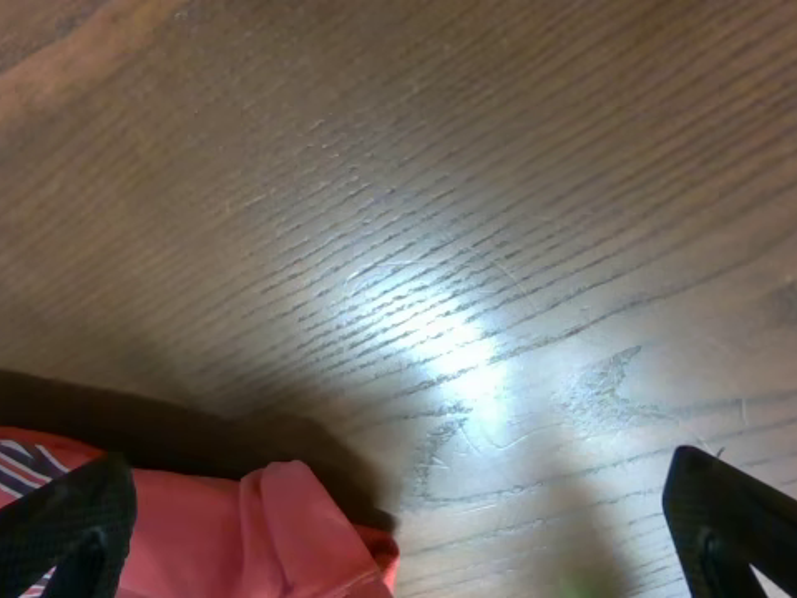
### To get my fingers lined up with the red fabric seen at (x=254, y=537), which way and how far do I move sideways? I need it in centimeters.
left 5.8 cm

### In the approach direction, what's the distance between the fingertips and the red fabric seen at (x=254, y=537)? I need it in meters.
0.087 m

